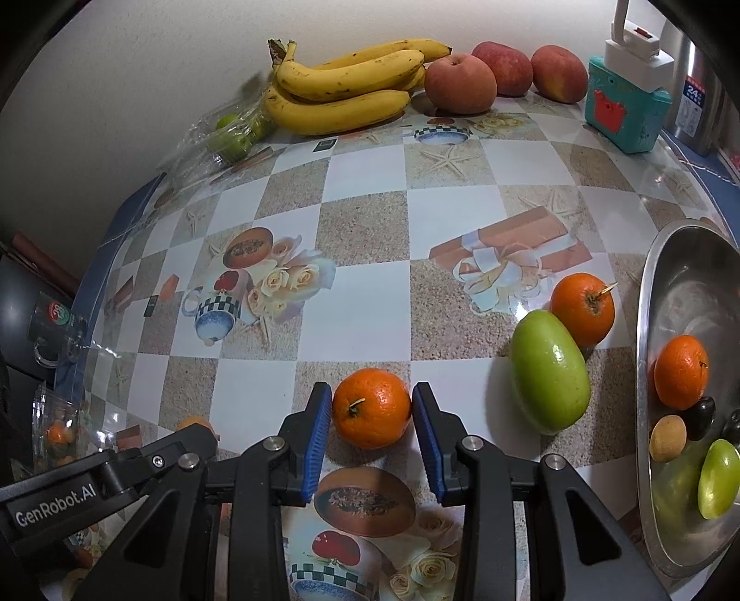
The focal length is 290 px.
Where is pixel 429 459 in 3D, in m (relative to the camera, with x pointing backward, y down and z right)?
(-0.081, 0.045, 0.019)

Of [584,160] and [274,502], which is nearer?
[274,502]

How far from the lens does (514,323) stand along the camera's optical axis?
0.14 metres

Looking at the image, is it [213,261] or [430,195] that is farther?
[213,261]

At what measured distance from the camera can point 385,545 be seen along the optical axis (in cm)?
10.8

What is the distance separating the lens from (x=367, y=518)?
0.12m

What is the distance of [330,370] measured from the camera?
6.04 inches

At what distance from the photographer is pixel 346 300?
167 mm

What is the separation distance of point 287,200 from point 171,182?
328 mm

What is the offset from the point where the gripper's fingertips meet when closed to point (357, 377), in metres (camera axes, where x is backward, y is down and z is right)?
(0.008, -0.011, -0.006)

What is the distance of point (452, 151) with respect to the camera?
19.3 centimetres

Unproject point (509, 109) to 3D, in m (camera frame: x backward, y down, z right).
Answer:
(-0.206, -0.214, 0.145)

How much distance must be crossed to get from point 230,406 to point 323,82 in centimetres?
29.4

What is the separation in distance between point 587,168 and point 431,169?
0.14 meters

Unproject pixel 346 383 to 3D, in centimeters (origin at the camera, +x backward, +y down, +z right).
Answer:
(-12.1, 2.8, -1.0)

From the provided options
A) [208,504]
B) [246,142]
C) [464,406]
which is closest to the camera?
[208,504]

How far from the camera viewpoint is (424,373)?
139mm

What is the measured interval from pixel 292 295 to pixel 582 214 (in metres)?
0.21

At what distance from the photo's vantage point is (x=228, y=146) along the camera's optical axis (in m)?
0.27

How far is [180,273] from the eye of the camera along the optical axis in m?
0.23

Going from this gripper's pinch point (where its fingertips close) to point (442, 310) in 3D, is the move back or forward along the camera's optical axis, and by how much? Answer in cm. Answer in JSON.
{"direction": "forward", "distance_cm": 1.9}

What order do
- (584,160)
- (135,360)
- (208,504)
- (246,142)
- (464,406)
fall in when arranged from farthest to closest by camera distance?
(246,142) > (135,360) > (584,160) > (464,406) > (208,504)

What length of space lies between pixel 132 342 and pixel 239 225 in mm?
170

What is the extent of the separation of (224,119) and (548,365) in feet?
1.59

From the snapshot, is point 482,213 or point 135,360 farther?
point 135,360

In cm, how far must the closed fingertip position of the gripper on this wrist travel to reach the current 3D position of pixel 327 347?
4.3

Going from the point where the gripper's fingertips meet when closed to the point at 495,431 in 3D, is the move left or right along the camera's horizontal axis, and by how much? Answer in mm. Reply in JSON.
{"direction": "right", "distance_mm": 59}
